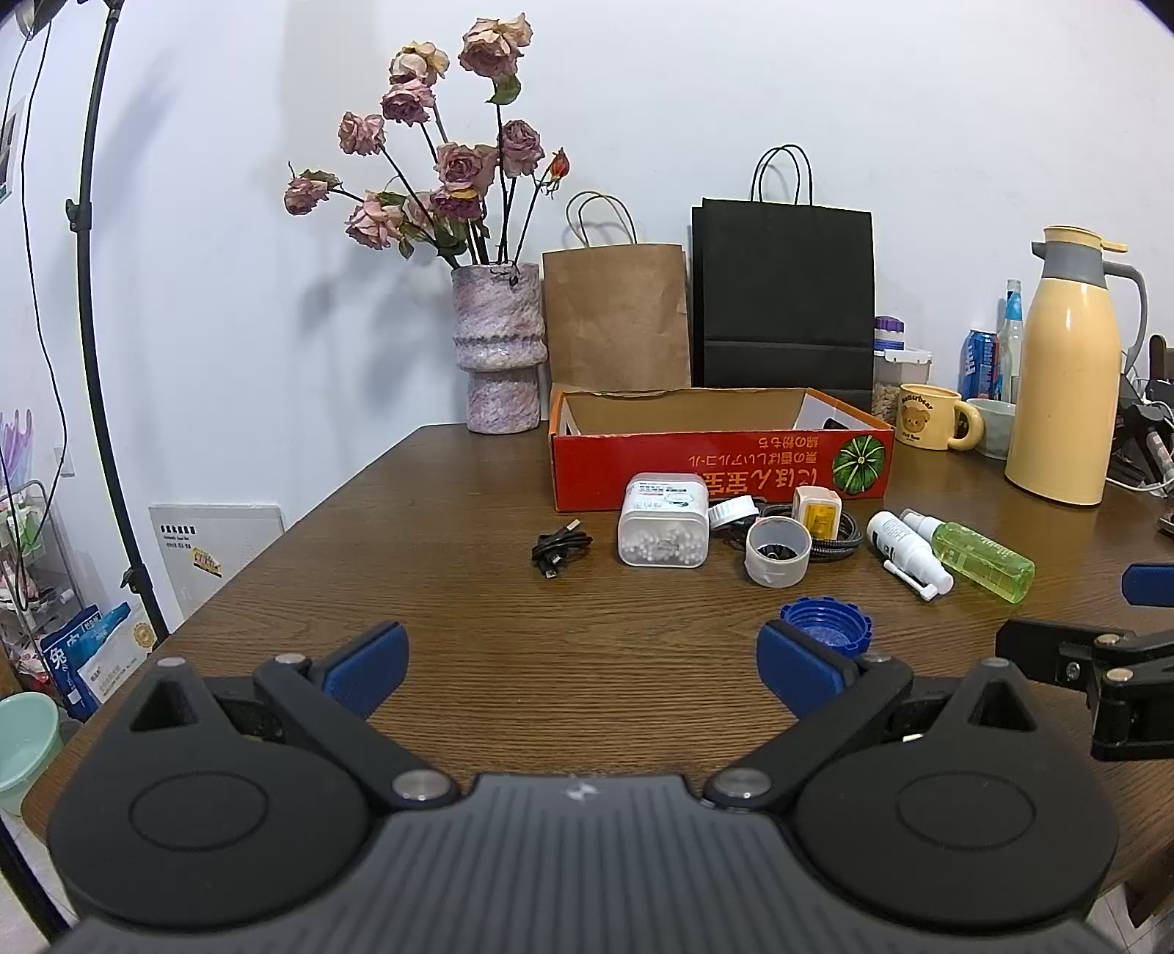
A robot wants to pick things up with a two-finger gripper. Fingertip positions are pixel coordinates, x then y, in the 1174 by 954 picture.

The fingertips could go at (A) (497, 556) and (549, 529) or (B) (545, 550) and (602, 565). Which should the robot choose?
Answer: B

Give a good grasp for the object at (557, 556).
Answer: [[525, 573], [599, 545]]

